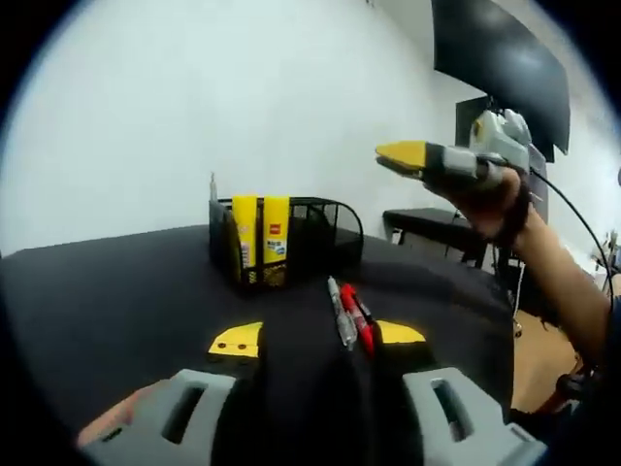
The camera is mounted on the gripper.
The point at [378, 304] appears at a camera distance of 228 mm.
Checking the point at [259, 115] against the point at [293, 404], the farther from the camera turns out to be the point at [259, 115].
Of the point at [384, 272] and the point at [255, 277], the more distant from the viewpoint is the point at [384, 272].
The point at [230, 120] lies at a distance from the point at [293, 404] of about 622 mm.
From the lens, the point at [175, 227] is about 463 mm away.
